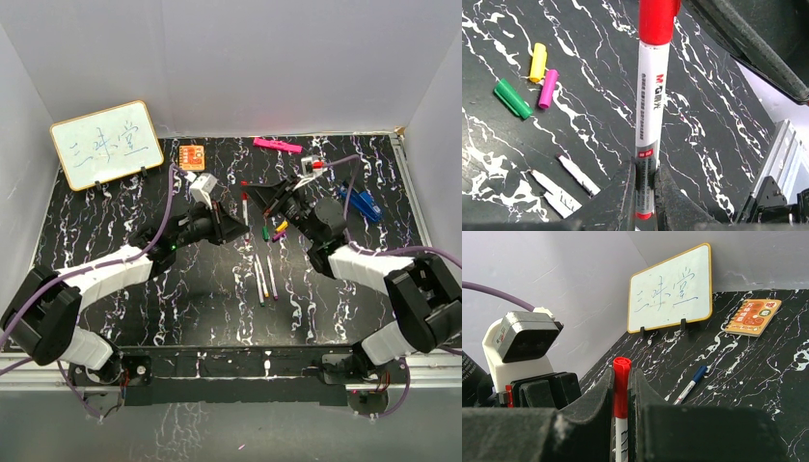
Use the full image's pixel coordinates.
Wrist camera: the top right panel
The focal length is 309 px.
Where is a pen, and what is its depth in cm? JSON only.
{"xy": [649, 99], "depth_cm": 11.2}
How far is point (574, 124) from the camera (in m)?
0.33
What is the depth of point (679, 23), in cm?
53.3
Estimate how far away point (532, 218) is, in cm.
27.5
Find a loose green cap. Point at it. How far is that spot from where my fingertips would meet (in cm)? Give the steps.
Where the fingertips would meet: at (645, 171), depth ≈ 14.9 cm
Loose green cap: at (511, 98), depth ≈ 28.7 cm
Ahead = object depth - fingertip depth = 28.7 - 14.9 = 13.8 cm
Right of the fingertips ≈ -12.6 cm
Down from the fingertips ≈ -5.1 cm
Straight-line distance = √(ahead² + right² + down²) = √(13.8² + (-12.6)² + (-5.1)²) = 19.4 cm
